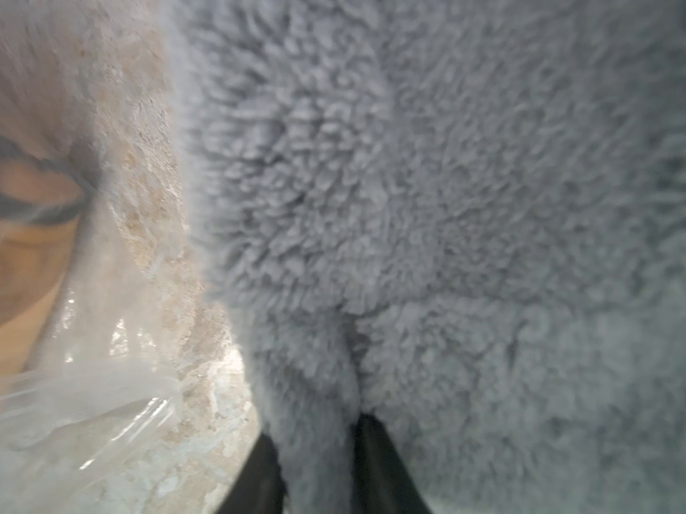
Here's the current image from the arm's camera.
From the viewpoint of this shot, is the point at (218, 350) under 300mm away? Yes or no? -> yes
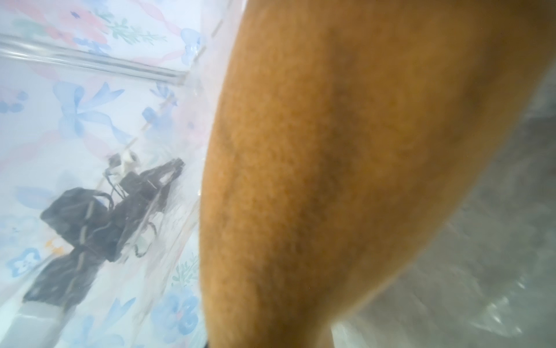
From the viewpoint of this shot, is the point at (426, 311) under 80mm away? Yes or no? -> no
